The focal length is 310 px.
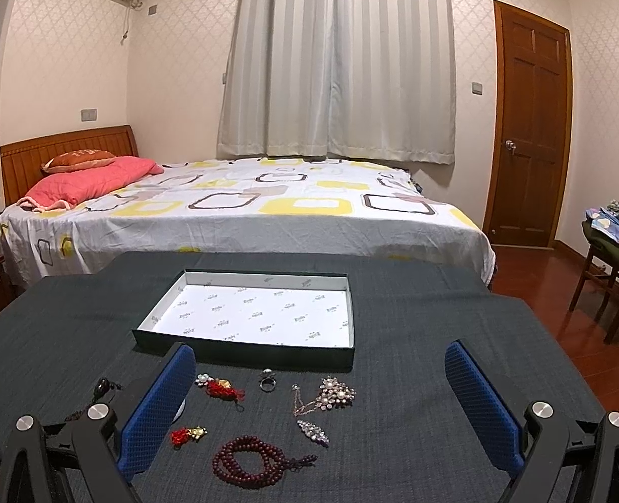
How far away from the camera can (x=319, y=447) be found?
276 millimetres

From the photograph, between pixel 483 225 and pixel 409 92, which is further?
pixel 483 225

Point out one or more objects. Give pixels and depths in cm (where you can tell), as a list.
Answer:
- pearl brooch (335, 393): 33.6 cm
- door (530, 133): 184.9 cm
- ring (267, 379)

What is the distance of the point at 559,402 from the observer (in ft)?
0.902

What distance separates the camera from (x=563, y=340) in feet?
3.575

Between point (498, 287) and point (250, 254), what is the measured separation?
155.7cm

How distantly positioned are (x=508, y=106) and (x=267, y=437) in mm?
2535

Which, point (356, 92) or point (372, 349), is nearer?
point (372, 349)

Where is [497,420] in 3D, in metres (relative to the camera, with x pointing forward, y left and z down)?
(0.065, -0.053, 0.047)

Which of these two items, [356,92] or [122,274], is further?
[356,92]

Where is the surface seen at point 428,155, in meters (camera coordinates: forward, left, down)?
(1.979, -0.826, -0.673)

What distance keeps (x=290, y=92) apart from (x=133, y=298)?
1806 mm

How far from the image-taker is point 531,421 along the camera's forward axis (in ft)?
0.189

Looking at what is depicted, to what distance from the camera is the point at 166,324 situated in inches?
18.41

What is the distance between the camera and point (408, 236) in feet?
2.524

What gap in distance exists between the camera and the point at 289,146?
2048 mm

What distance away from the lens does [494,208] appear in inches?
83.42

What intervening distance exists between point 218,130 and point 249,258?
1735 mm
